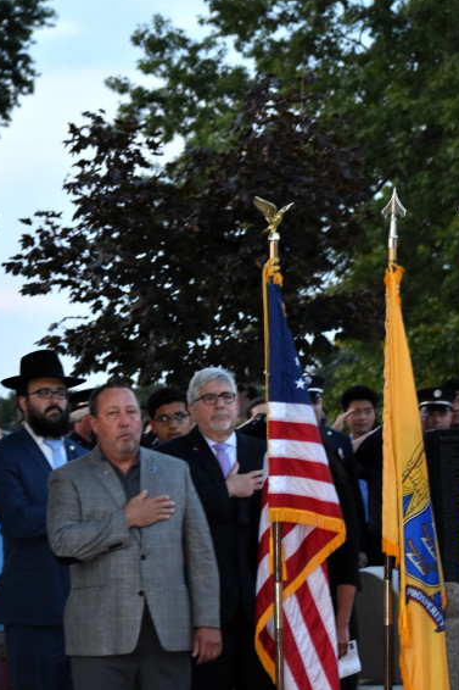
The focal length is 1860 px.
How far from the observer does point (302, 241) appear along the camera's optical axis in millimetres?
15733

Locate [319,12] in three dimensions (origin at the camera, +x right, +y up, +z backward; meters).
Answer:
(1.44, 5.30, -29.82)

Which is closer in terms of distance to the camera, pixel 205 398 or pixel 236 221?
pixel 205 398

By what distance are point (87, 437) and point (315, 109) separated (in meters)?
12.8

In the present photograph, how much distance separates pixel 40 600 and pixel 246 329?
22.7 ft

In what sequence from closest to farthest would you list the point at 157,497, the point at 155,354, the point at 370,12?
the point at 157,497, the point at 155,354, the point at 370,12

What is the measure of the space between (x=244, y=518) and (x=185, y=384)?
6038 millimetres

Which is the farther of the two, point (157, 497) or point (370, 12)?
point (370, 12)

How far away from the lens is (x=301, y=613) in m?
8.20

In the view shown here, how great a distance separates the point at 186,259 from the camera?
1540cm

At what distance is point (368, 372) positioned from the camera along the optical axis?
31.1 meters

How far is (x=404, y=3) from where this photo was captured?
94.3 feet

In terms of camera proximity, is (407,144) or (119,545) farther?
(407,144)

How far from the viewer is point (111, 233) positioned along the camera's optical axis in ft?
50.5

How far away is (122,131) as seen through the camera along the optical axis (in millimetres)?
15583

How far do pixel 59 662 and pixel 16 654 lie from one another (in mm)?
212

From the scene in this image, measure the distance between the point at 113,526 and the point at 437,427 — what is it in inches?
194

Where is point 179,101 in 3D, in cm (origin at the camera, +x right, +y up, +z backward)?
(-92, 446, -3422)

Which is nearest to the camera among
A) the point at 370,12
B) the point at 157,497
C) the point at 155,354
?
the point at 157,497

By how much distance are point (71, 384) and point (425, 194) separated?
64.7 ft

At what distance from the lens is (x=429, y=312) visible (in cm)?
3057

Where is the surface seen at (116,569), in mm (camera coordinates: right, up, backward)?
(-501, -994, -8215)

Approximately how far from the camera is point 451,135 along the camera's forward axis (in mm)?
29235
